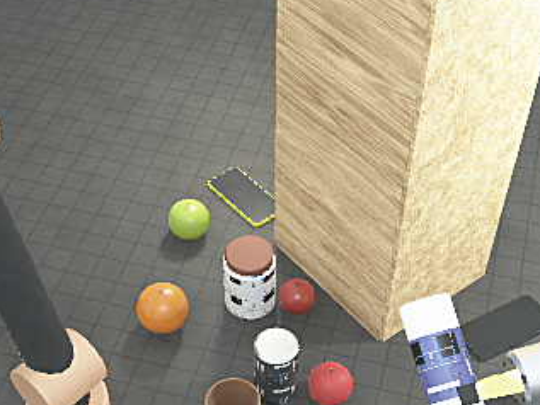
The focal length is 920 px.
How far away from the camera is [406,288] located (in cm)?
142.9

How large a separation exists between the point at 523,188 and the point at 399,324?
1.422 ft

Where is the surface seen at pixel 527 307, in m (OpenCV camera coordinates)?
(0.430, 0.175, 1.535)

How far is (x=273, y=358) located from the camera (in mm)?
1322

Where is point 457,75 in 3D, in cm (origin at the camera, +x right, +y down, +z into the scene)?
(23.2, -15.6, 116.3)

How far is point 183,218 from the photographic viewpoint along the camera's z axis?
1.607 metres

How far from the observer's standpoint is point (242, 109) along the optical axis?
191.1cm

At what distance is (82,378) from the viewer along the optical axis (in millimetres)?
1301

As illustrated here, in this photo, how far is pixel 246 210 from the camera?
1695mm

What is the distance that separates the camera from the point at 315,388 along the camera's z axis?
1.372 meters

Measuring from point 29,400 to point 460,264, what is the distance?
71.2 centimetres

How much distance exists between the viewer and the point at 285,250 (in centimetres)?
162.7
